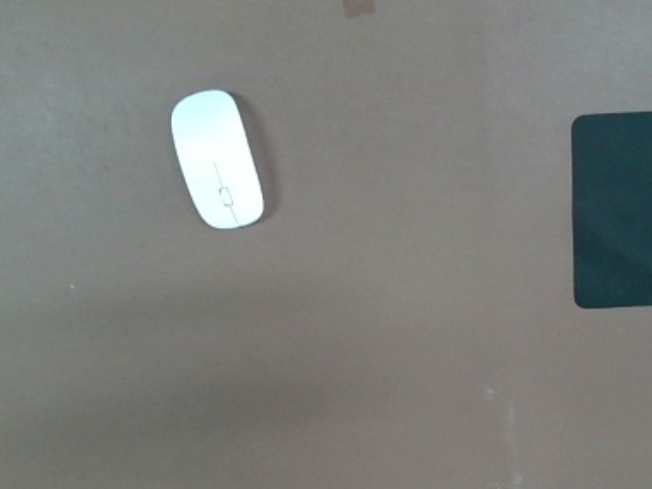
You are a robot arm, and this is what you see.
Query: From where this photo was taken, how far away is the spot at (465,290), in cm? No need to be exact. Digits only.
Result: 56
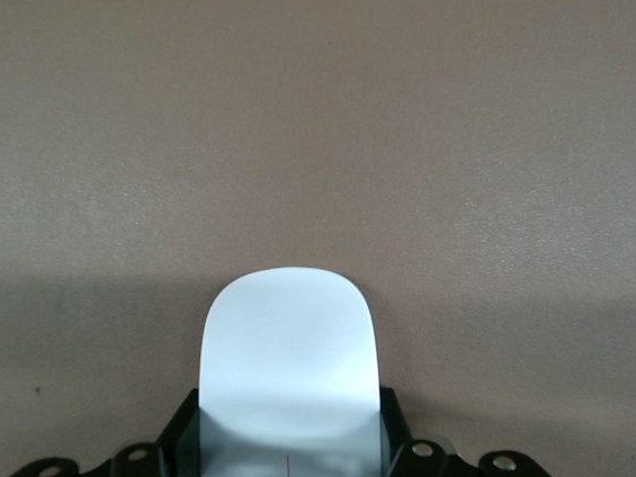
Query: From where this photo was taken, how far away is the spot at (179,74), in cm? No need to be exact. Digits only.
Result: 16
